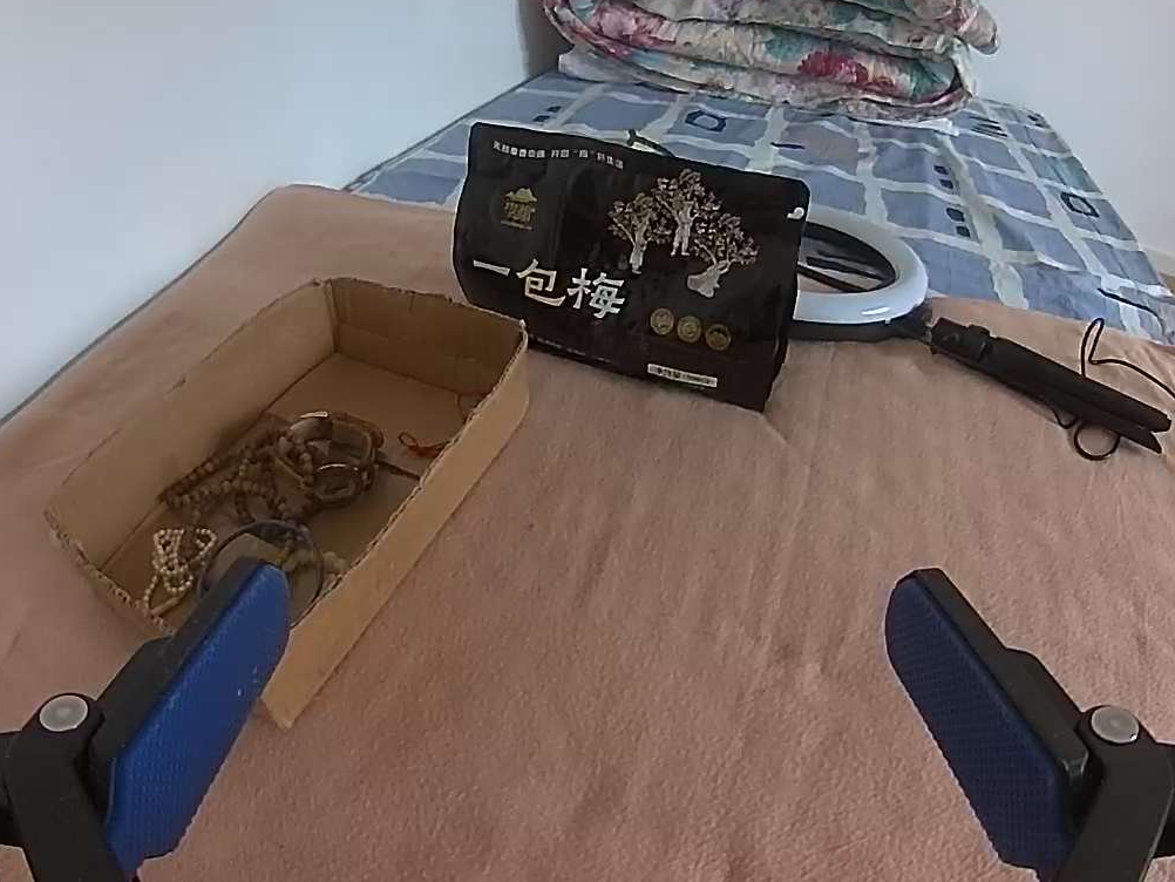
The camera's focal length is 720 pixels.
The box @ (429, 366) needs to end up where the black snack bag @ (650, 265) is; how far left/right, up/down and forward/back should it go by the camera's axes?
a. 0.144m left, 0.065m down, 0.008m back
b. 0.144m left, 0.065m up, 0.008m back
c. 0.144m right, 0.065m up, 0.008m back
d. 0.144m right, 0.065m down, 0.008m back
c. 0.144m right, 0.065m up, 0.008m back
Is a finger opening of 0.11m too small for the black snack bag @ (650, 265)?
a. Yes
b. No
a. Yes
